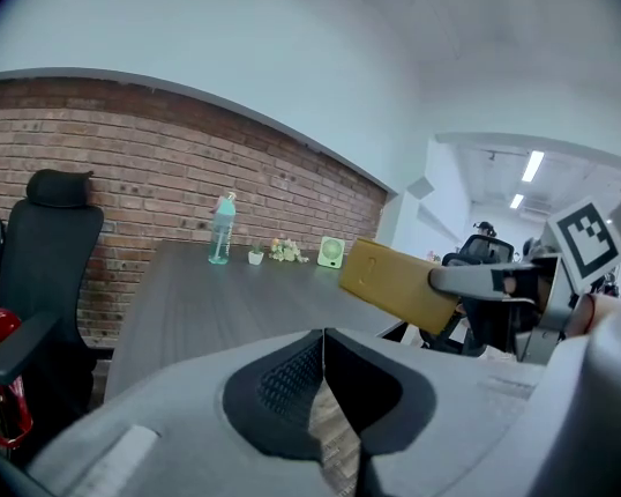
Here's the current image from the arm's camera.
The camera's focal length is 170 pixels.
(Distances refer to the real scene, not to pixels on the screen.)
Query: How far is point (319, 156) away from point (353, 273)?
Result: Looks like 109.0 centimetres.
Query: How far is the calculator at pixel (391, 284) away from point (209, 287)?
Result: Looks like 48.3 centimetres.
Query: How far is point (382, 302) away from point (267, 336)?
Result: Looks like 25.6 centimetres.
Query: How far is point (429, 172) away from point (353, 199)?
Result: Looks like 86.7 centimetres.
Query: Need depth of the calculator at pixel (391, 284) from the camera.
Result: Around 19.4 centimetres.
